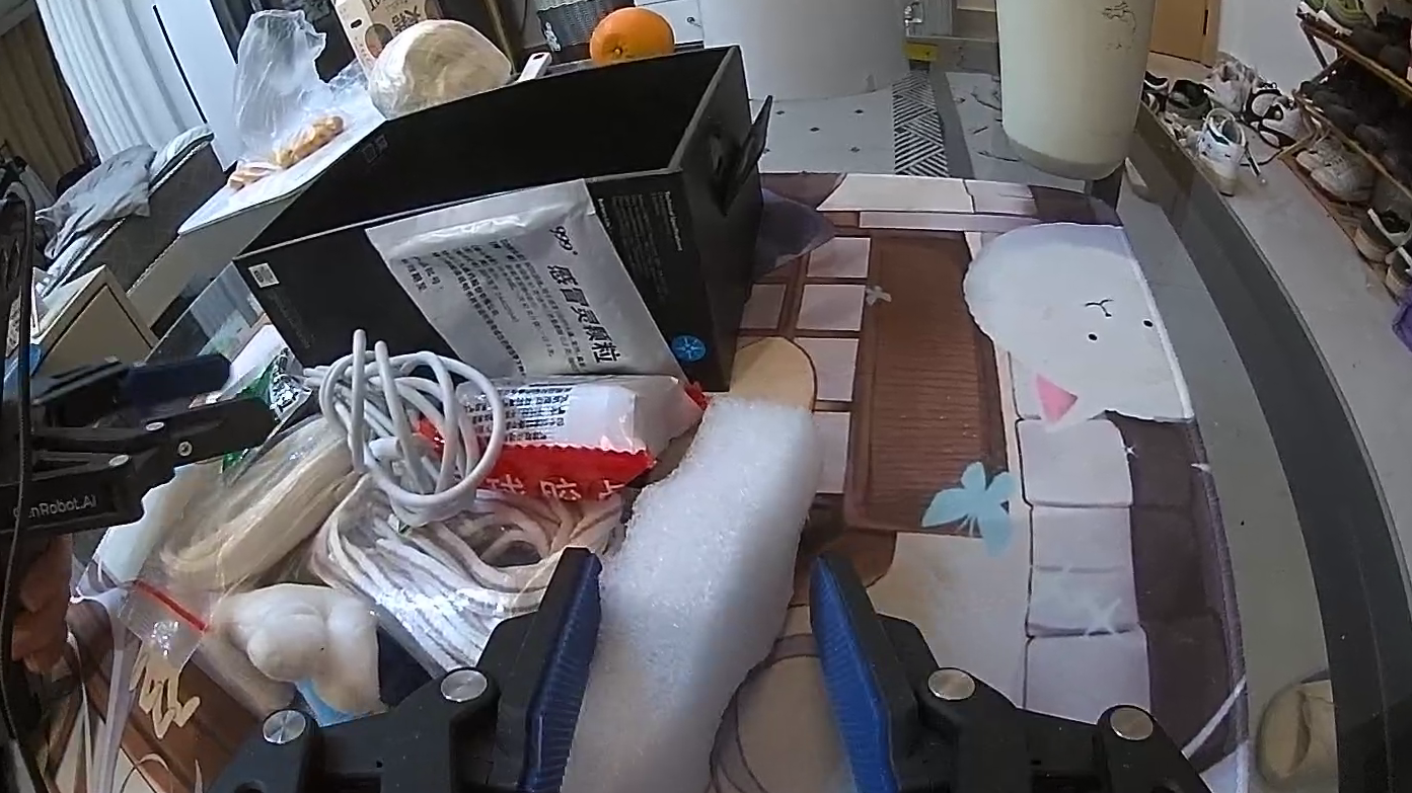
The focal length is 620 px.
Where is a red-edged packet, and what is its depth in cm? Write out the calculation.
Pixel: (583, 439)
Edge pixels: (595, 379), (595, 499)
Apparent span = 499 - 379 = 120 px
Physical span ~ 2.6 cm
Depth = focal length * physical span / apparent span = 620 * 2.6 / 120 = 13.4 cm
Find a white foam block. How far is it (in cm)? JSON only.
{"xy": [701, 571], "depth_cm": 11.0}
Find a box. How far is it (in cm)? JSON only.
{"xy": [684, 142], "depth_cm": 14.7}
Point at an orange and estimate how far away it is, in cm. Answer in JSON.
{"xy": [634, 31], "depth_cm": 39.8}
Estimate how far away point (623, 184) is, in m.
0.144
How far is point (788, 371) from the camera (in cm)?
19.2
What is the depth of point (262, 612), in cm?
11.0
